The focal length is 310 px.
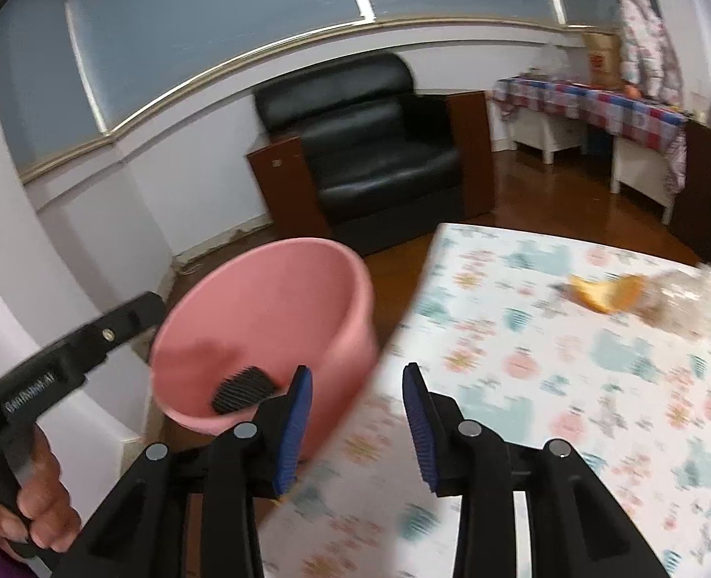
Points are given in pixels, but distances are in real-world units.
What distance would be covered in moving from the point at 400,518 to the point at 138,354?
1.409 m

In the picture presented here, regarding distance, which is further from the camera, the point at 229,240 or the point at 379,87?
the point at 229,240

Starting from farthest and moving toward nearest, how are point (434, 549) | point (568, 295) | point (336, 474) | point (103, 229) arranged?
point (103, 229), point (568, 295), point (336, 474), point (434, 549)

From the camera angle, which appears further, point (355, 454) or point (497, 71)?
point (497, 71)

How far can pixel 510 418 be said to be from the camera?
162 millimetres

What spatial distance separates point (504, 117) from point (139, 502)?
7.504 feet

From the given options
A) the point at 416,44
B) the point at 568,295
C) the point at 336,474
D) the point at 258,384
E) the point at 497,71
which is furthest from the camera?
the point at 497,71

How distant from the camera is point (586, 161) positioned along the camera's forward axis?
143.5 cm

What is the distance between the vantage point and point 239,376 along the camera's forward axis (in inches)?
13.05

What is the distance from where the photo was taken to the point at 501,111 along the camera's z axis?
1.651 metres

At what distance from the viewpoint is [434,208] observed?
3.725ft

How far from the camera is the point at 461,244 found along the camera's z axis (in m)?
0.289

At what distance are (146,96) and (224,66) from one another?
0.480 m

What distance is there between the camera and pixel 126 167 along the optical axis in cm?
131.5

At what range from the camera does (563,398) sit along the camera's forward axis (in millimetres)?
157

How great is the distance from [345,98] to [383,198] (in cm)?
66.2

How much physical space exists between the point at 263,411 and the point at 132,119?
1877 mm

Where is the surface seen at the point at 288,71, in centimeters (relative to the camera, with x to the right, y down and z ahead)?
(-35.2, -113.0, 126.2)

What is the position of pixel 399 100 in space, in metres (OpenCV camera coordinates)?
(0.209, -0.922, 1.279)

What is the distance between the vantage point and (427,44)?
51.81 inches

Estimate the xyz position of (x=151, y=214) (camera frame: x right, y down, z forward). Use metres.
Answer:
(-1.258, -0.466, 1.539)

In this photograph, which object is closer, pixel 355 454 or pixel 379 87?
pixel 355 454

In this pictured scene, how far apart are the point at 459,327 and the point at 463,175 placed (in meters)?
1.027
